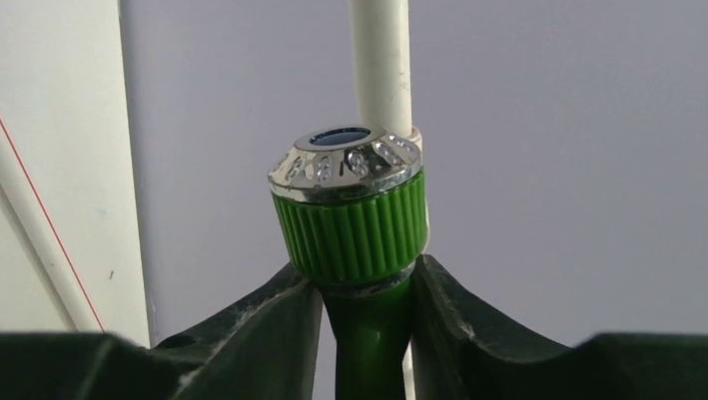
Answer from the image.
Q1. Could you check which is nearer to the camera, the white pipe located at [378, 43] or the ribbed cap located at [351, 224]?
A1. the ribbed cap

Q2. From where this photo was taken, how far away is point [625, 7]? No need to be exact. Don't use digits.
A2. fifty-five centimetres

Q3. What's the z-distance of point [24, 200] from the camera? No need to be exact. Don't use digits.
A3. forty-three centimetres

Q4. Which one is deeper in the image, point [101, 312] or point [283, 387]?
A4. point [101, 312]

Q5. In this image, which is closer: point [194, 45] or point [16, 42]?
A5. point [16, 42]

Q6. How far is point [371, 231] from me, looking through this camera? No need to be exact. Don't use digits.
A6. ten centimetres

